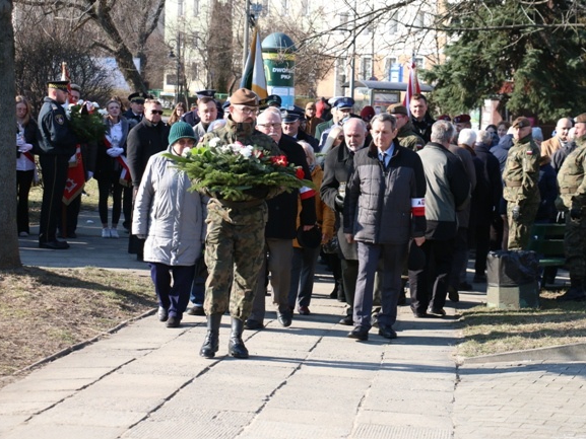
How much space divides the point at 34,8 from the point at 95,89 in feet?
16.5

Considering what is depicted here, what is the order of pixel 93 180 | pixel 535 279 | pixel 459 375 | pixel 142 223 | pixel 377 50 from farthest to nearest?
pixel 93 180, pixel 377 50, pixel 535 279, pixel 142 223, pixel 459 375

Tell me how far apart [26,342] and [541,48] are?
24.8 m

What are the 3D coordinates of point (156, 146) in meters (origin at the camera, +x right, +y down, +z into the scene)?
(-1.61, -0.87, 12.68)

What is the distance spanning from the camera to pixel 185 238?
9.70m

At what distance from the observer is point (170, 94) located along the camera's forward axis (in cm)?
7397

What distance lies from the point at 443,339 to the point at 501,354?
110 cm

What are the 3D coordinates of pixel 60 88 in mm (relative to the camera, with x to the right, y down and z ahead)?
(-3183, -1793, 14661)

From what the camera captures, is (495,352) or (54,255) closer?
(495,352)

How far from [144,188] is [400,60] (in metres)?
8.41

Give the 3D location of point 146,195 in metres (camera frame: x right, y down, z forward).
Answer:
(-1.34, -0.22, 9.84)

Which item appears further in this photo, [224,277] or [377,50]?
[377,50]

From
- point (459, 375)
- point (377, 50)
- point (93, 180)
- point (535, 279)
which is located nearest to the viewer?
point (459, 375)

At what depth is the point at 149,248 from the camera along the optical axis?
9741 mm

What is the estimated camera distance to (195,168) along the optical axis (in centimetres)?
822

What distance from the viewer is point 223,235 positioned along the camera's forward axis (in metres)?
8.44

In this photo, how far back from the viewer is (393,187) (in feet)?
30.9

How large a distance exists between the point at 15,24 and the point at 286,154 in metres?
18.6

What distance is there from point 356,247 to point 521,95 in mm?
22825

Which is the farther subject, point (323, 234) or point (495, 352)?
point (323, 234)

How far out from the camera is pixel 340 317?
426 inches

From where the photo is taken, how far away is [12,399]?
7020 millimetres

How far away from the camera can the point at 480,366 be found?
28.6 feet
